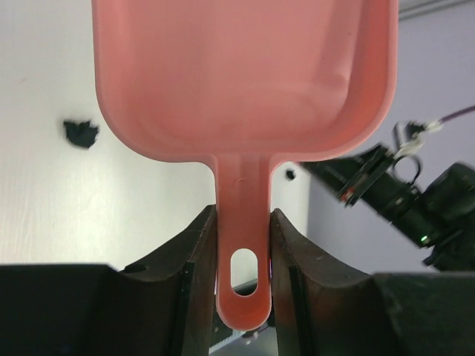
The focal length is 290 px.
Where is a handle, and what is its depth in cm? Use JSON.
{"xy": [243, 176], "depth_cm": 13.2}
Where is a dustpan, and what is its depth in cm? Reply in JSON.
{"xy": [243, 87], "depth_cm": 15.6}
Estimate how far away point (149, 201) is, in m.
0.512
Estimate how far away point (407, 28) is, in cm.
78.0
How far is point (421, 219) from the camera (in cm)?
38.0
